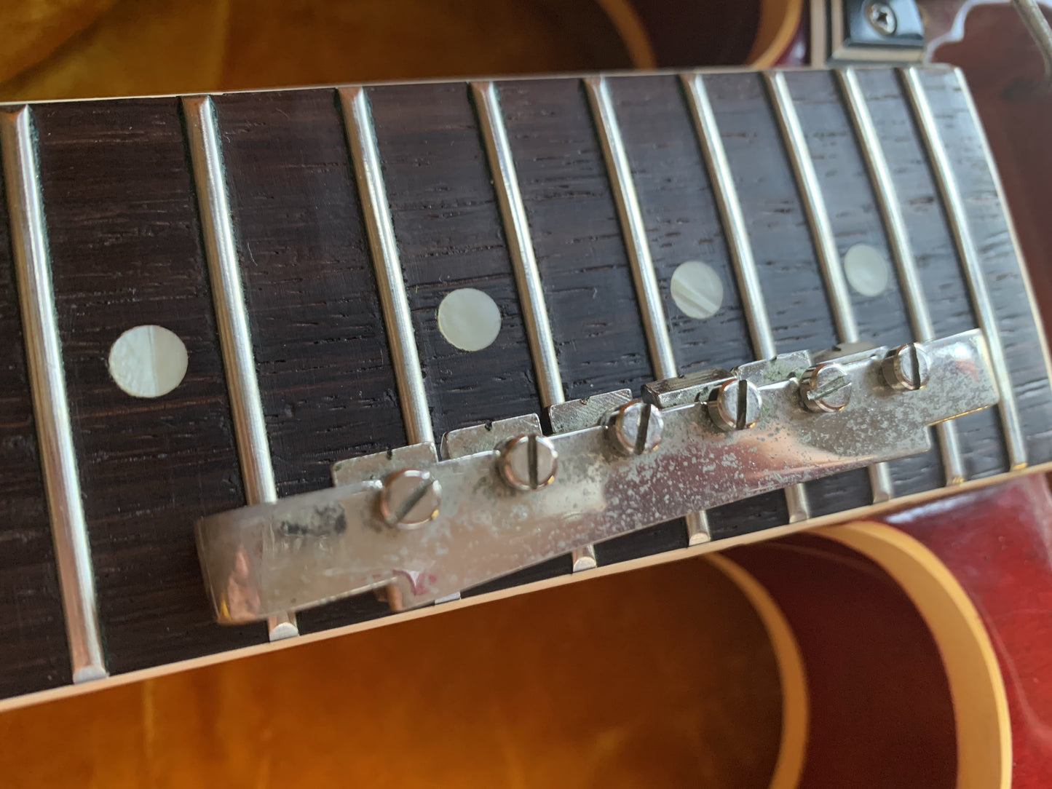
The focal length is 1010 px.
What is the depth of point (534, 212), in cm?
10.4
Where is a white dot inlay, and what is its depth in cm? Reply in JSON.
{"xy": [148, 361], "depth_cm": 9.0}
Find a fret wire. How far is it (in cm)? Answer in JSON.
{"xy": [233, 314], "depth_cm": 9.2}
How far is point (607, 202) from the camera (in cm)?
10.7
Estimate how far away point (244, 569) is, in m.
0.082
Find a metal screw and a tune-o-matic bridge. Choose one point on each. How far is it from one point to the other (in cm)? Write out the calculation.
Metal screw: pixel (409, 498), depth ~ 8.4 cm
Tune-o-matic bridge: pixel (582, 476), depth ~ 9.0 cm
Difference in the image plane ~ 1.5 cm
Depth difference = 9.0 - 8.4 = 0.6 cm
Total distance = sqrt(difference in the image plane**2 + depth difference**2) = sqrt(1.5**2 + 0.6**2) = 1.6 cm
